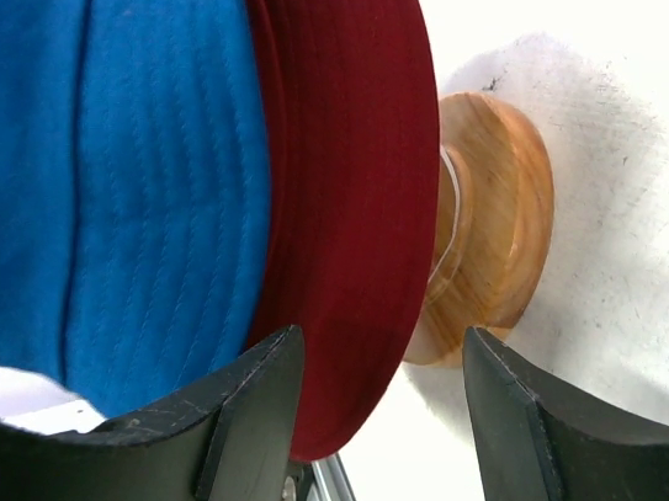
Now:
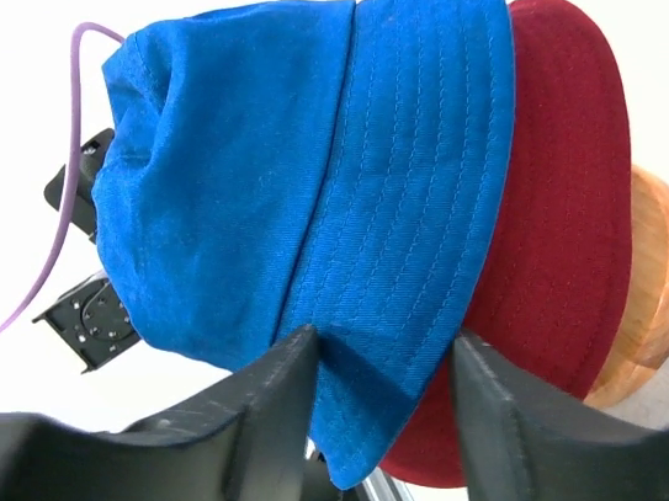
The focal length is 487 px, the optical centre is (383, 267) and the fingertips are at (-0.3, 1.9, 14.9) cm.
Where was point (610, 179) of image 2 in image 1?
[415, 166]
